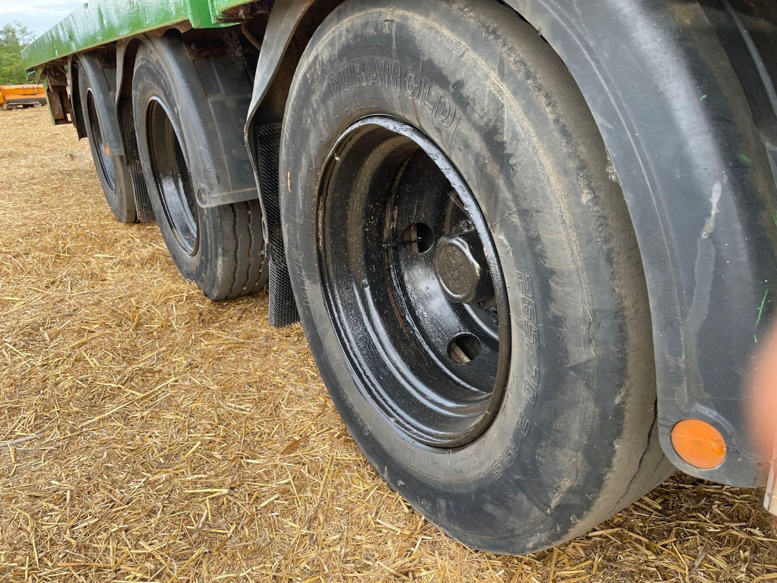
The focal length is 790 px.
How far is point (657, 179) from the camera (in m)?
0.945
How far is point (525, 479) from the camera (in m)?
1.151
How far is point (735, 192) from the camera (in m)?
0.919
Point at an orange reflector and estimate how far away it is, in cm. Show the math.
Position in the image: (699, 443)
Edges: (674, 426), (722, 460)
Apparent span = √((722 − 674)² + (460 − 426)²) = 59 px
Real span ≈ 7.4 cm
Depth = focal length × real span / apparent span = 790 × 7.4 / 59 = 99.1 cm
